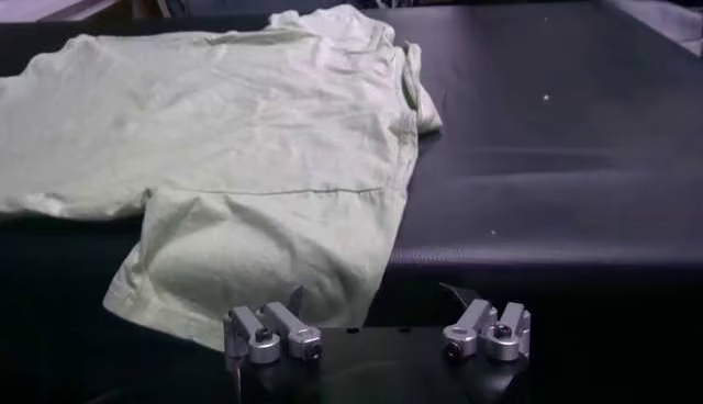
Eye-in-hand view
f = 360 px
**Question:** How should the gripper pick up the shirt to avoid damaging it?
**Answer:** Pinch the cloth gently near an edge and lift it slowly so that it doesn't snag or stretch.

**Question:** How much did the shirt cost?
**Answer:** Can't tell from the photo.

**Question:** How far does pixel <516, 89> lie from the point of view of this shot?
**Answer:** 15.7 inches

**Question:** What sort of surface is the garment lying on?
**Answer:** It is lying on a smooth, dark surface with a slight sheen.

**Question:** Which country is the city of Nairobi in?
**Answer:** Nairobi is in Kenya.

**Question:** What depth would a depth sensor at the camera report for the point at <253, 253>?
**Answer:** 9.5 inches

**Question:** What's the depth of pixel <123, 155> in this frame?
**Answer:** 13.3 inches

